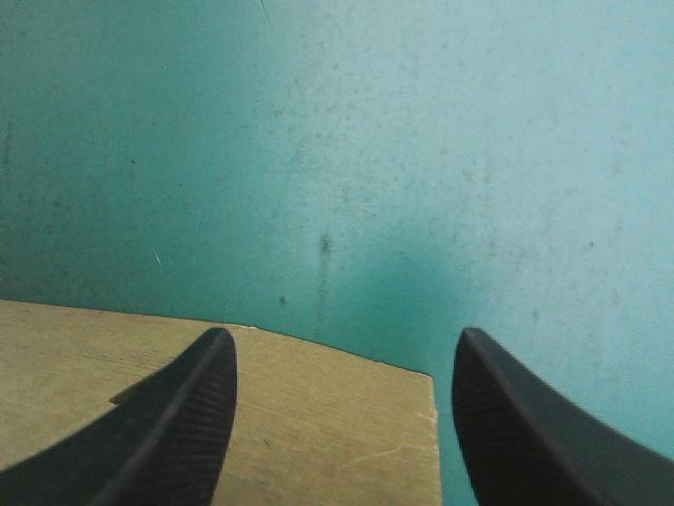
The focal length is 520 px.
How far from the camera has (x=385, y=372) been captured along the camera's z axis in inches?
10.37

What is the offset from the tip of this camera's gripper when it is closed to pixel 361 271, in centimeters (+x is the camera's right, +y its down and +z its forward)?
(1.2, -1.0, 15.3)

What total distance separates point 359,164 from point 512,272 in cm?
9.6

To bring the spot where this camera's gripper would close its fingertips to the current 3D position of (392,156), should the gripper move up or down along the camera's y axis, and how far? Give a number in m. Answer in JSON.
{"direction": "up", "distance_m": 0.070}

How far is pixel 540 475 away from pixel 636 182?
0.224 metres

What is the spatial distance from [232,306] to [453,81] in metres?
0.168

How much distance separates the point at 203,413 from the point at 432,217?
0.634ft

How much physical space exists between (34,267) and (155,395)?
0.260 m

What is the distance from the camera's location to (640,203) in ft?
0.839

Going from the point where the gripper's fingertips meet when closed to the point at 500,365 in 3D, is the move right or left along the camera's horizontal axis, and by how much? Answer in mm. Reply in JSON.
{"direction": "right", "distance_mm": 30}

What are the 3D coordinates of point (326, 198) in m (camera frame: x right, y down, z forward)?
(-0.005, -0.016, 0.280)

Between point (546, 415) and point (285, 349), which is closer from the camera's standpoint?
point (546, 415)

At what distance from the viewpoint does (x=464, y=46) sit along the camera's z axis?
0.890 feet

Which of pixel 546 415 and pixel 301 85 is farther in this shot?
pixel 301 85

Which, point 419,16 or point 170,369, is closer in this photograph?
point 170,369

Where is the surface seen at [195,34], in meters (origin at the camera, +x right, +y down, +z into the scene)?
(-0.079, -0.109, 0.295)

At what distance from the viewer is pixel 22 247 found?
1.002ft

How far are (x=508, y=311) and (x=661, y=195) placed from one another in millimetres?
92

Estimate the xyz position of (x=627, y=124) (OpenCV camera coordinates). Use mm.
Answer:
(143, -51, 258)

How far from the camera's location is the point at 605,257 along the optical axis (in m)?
0.257

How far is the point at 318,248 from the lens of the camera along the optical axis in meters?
0.279

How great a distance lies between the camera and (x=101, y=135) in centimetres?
30.1

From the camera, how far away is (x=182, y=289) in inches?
11.42

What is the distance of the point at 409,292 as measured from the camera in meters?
0.271

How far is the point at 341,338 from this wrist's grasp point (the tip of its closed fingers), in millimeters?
156
